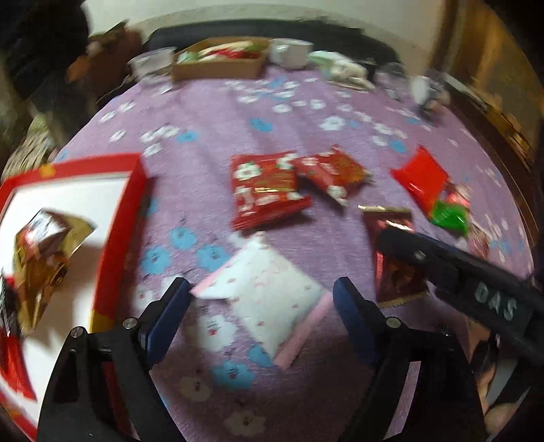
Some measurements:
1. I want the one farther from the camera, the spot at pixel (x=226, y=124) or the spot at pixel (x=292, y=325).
the spot at pixel (x=226, y=124)
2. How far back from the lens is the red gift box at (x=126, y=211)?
roughly 0.123 metres
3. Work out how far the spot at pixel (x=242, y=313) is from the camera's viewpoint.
roughly 0.111 metres
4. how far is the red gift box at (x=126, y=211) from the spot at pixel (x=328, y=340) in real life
roughly 0.154 metres
